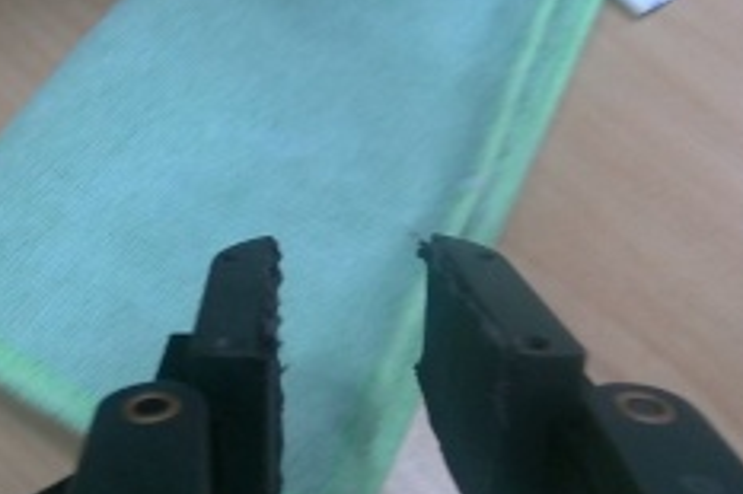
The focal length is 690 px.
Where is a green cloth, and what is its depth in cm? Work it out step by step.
Location: (304, 94)
Edge pixels: (110, 14), (498, 227)
Span in the image = √((498 - 110)² + (227 - 14)²) = 443 px
Real span ≈ 13.0 cm
Distance from the camera = focal length · real span / span in the image = 690 · 13.0 / 443 = 20.2 cm
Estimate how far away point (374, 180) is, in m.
0.183
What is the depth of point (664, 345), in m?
0.166
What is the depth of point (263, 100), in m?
0.195
